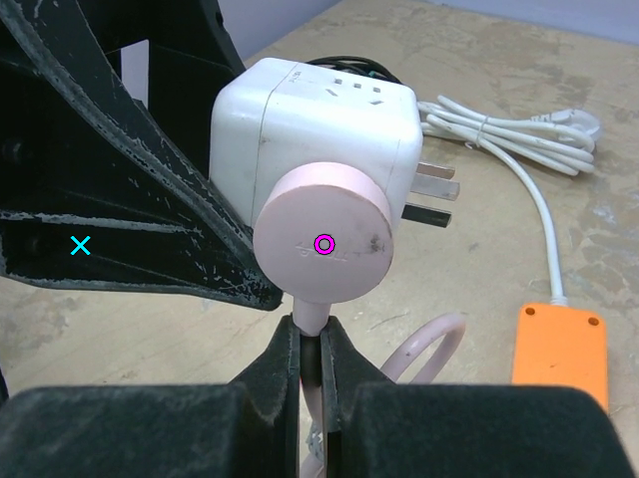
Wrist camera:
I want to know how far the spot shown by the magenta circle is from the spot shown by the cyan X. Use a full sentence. The real-world distance between the spot shown by the magenta circle and the spot shown by the cyan X is approximately 7.4 cm.
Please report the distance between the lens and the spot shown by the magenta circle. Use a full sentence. The picture puts the spot shown by the magenta circle at a depth of 10.8 cm.
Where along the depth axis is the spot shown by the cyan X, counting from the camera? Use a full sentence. From where the picture was taken, the spot shown by the cyan X is about 12.7 cm away.
